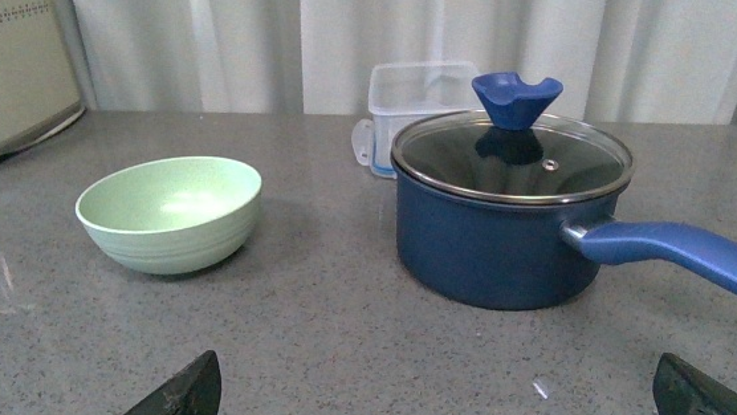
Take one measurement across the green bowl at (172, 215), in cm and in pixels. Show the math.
Physical span ≈ 12.6 cm
Opposite edges: (77, 215), (259, 215)
Span in pixels = 259 - 77 = 182 px
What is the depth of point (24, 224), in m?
0.477
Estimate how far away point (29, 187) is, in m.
0.546
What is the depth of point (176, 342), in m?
0.338
